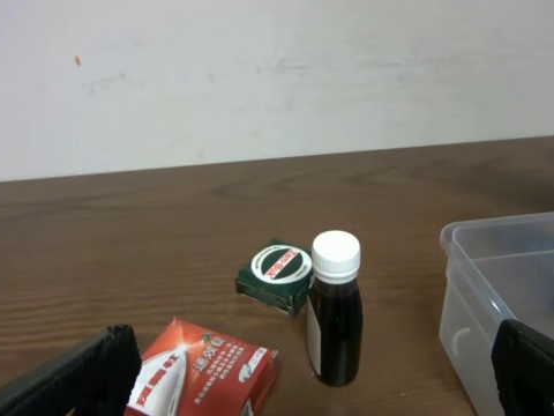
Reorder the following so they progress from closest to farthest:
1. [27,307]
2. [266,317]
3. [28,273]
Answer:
[266,317] → [27,307] → [28,273]

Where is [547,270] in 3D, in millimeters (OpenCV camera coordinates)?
(205, 48, 266)

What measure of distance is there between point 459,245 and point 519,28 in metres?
0.491

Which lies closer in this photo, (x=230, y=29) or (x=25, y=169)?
(x=230, y=29)

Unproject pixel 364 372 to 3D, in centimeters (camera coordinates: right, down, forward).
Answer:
(6.5, 12.3, 27.5)

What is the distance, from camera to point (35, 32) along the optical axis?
0.503 metres

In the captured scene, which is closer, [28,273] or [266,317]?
[266,317]

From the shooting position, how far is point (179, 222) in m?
0.478

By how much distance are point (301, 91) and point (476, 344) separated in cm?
43.4

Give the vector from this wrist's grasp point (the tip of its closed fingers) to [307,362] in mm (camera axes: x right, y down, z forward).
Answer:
(17, 85, 192)

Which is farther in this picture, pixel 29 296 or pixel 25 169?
pixel 25 169

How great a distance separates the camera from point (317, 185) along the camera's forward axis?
536mm

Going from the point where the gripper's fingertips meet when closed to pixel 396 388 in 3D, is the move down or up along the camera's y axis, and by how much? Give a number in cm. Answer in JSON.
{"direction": "down", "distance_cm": 9.6}

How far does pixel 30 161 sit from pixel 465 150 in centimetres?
68.9

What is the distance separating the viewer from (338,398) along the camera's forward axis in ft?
0.852

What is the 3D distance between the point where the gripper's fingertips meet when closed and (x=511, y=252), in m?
0.226

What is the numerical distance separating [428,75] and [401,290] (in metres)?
0.373

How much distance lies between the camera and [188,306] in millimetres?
349

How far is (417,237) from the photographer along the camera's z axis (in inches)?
16.21

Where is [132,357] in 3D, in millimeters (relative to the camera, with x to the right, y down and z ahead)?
(-36, 37, 96)

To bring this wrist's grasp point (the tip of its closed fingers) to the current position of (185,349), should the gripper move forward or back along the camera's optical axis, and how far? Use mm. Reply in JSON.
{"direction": "forward", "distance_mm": 169}

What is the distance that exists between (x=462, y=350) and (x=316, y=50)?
435 millimetres

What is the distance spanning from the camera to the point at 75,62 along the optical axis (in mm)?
524

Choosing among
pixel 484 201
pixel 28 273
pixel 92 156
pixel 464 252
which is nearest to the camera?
pixel 464 252

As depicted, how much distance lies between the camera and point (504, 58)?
1.818 ft

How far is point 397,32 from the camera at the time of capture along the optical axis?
525 millimetres
